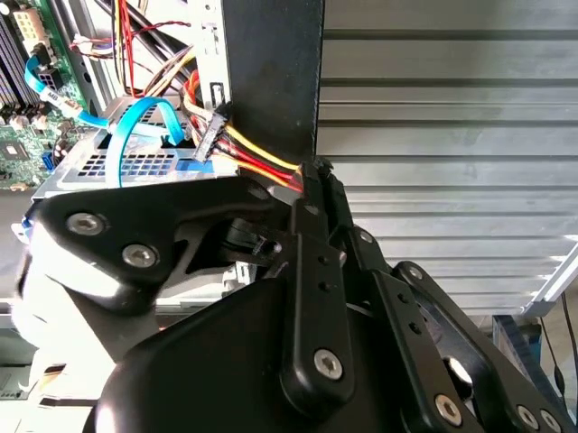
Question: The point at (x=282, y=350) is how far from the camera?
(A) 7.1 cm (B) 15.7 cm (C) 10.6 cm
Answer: (A) 7.1 cm

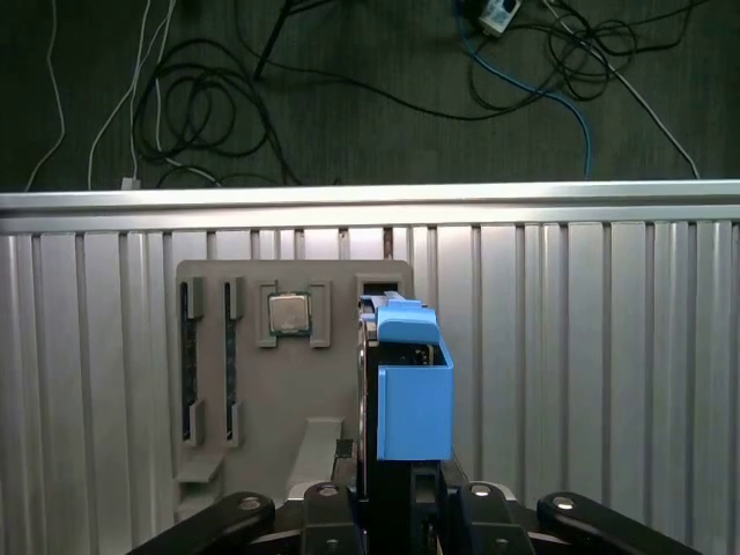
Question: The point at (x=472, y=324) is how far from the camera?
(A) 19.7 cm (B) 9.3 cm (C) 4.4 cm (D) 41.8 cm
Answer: (D) 41.8 cm

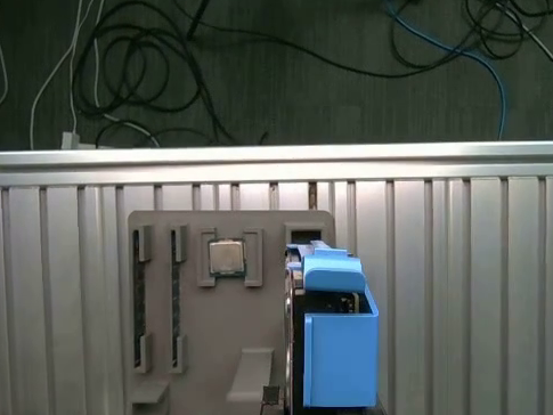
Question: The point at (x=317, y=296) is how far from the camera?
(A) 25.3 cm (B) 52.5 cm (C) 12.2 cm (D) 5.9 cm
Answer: (C) 12.2 cm

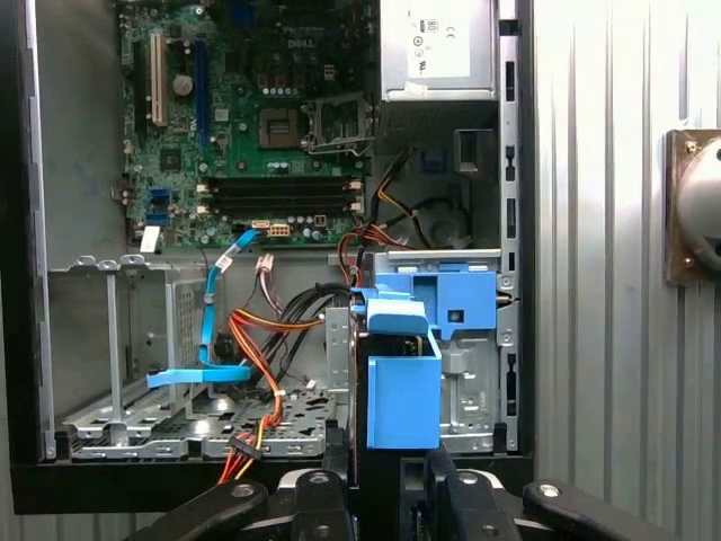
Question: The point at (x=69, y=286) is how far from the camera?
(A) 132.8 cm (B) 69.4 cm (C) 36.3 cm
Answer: (C) 36.3 cm

